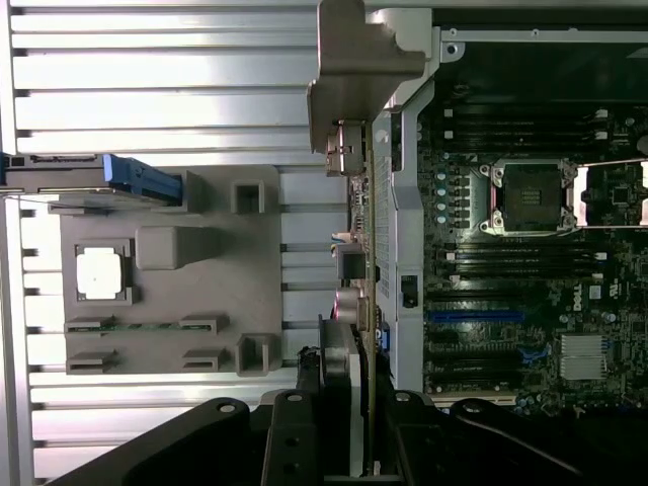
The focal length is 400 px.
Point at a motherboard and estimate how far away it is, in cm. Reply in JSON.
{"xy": [534, 191], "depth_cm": 38.8}
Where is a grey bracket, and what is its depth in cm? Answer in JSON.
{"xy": [362, 63], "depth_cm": 9.9}
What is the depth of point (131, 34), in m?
0.40
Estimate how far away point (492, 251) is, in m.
0.39
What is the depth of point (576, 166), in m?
0.38
